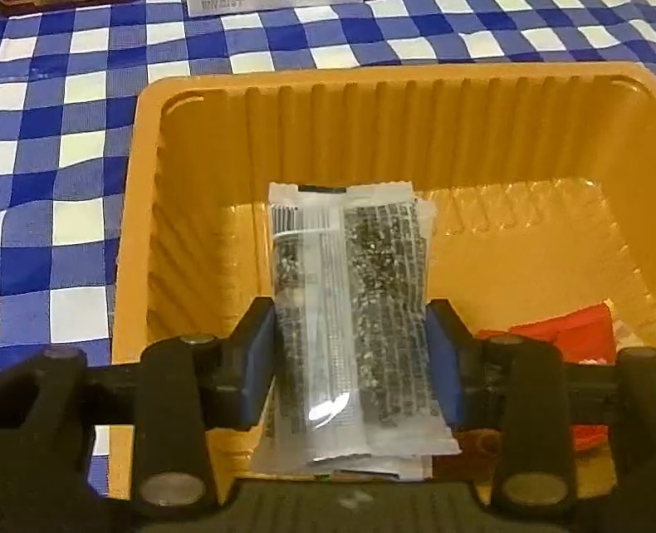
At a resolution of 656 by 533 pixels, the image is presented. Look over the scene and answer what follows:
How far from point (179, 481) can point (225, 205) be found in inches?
10.01

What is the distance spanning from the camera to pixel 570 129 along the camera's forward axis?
316 mm

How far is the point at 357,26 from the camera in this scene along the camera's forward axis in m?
0.41

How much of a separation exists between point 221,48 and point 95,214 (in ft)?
0.51

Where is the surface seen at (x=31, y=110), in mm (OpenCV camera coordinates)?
(-185, -90, 344)

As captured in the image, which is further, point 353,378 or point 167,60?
point 167,60

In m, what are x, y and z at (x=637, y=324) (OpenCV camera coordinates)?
(0.154, 0.034, 0.284)

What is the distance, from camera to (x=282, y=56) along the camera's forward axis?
0.39 meters

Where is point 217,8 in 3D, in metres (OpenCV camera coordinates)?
(-0.082, -0.184, 0.415)

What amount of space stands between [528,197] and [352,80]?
0.12 meters

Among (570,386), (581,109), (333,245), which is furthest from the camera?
(581,109)

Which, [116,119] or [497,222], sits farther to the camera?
[116,119]

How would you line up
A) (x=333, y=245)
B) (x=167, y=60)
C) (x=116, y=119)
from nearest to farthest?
(x=333, y=245) < (x=116, y=119) < (x=167, y=60)

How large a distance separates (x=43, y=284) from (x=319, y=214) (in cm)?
17.4

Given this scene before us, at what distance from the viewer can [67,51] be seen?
380 mm

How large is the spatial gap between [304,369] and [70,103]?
28.2 cm

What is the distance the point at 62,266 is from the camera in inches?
11.16

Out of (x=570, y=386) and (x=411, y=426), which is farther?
(x=411, y=426)

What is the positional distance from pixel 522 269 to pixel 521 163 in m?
0.06

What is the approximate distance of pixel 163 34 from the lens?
1.314ft

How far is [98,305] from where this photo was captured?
0.27m

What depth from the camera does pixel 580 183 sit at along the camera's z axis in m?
0.34

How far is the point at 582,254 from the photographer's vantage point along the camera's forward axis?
1.014 feet
